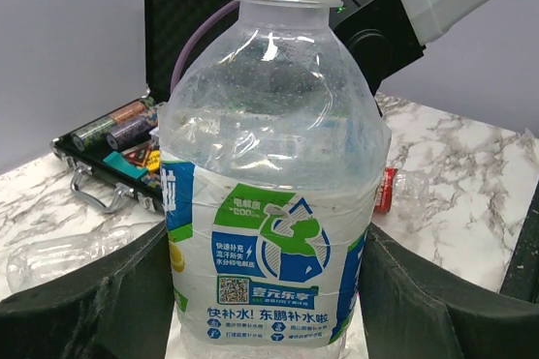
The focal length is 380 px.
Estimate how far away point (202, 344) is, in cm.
9.9
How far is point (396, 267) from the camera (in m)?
0.095
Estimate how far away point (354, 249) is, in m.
0.113
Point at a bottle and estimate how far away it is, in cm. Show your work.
Location: (275, 137)
Edge pixels: (161, 176), (381, 176)
Span in pixels = 381 − 161 = 220 px
Real span ≈ 6.2 cm
Depth = focal length × real span ÷ span in pixels = 380 × 6.2 ÷ 220 = 10.7 cm
